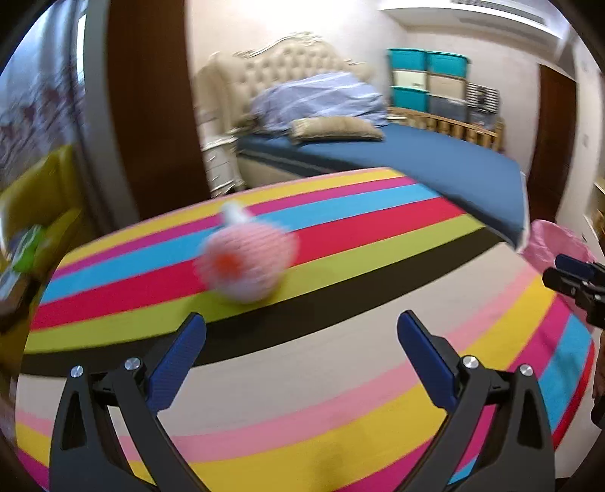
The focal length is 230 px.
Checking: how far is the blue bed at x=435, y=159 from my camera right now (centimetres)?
Estimated at 98.8 centimetres.

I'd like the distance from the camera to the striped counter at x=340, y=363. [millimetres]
Roughly 160 millimetres from the viewpoint.

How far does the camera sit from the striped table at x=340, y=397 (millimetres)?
Approximately 138 millimetres.

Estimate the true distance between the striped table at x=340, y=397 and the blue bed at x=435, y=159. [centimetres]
Roughly 120.9 centimetres in a straight line.

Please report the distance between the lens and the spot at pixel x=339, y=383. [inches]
Close to 5.8 inches.

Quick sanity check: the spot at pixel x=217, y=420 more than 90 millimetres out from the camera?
Yep.

